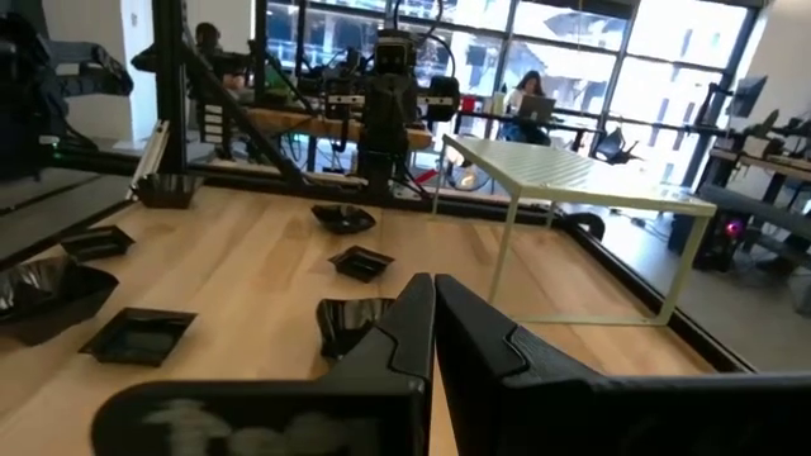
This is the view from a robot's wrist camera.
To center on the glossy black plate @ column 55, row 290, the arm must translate left.
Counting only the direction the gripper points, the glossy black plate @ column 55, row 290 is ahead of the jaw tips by 22.6 centimetres.
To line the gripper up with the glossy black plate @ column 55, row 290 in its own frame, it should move 32.4 centimetres left and 12.8 centimetres down.
